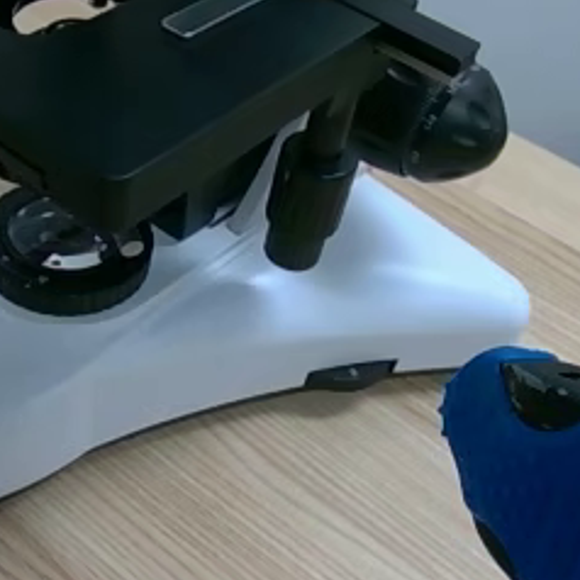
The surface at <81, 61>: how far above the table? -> It's 18.7 cm up.
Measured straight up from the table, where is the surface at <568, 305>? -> It's 0.0 cm up.
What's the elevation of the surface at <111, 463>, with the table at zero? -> Its height is 0.0 cm.
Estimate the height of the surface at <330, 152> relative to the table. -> Its height is 13.6 cm.
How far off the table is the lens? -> It's 32.6 cm up.
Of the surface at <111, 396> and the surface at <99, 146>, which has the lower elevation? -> It's the surface at <111, 396>.
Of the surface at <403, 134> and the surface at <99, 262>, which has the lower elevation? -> It's the surface at <99, 262>.
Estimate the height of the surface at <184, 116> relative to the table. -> It's 18.7 cm up.
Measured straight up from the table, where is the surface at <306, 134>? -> It's 14.0 cm up.
